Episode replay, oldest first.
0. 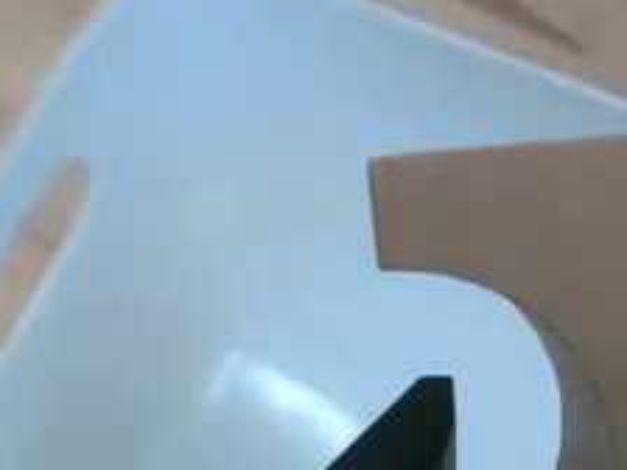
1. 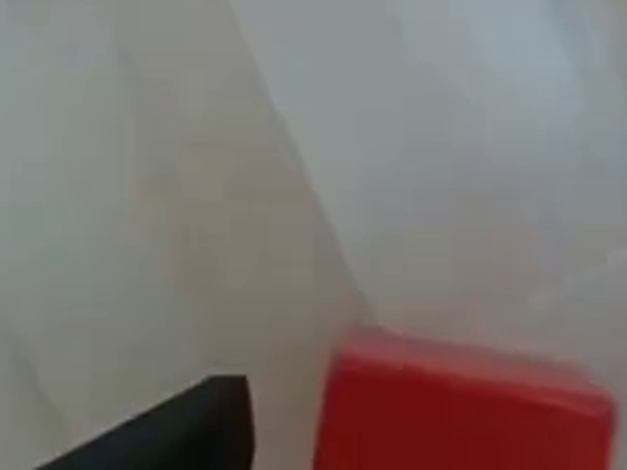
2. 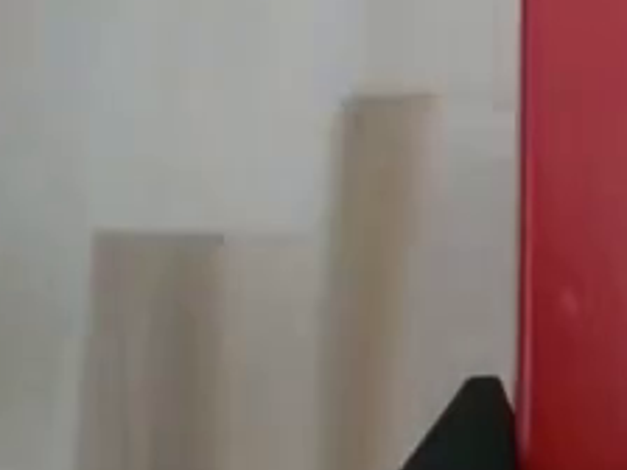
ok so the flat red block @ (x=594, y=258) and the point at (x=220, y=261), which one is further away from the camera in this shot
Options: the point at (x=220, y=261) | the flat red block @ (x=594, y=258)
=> the point at (x=220, y=261)
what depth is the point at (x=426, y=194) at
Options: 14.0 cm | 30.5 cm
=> 14.0 cm
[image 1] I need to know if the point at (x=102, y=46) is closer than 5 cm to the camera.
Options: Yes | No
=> No
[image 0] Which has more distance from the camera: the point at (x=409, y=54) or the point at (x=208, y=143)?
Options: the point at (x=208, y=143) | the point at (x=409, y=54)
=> the point at (x=208, y=143)
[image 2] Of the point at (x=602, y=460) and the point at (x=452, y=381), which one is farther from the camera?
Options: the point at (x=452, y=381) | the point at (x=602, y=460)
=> the point at (x=452, y=381)
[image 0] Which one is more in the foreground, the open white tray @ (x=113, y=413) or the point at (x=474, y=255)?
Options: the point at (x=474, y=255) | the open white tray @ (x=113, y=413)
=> the point at (x=474, y=255)
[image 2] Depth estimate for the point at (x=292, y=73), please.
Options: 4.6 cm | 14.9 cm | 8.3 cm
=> 14.9 cm
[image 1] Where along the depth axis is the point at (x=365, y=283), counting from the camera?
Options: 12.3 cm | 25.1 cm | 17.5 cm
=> 12.3 cm
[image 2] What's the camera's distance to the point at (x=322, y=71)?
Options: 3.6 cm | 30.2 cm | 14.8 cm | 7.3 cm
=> 14.8 cm
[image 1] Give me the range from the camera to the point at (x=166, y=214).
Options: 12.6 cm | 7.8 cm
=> 12.6 cm
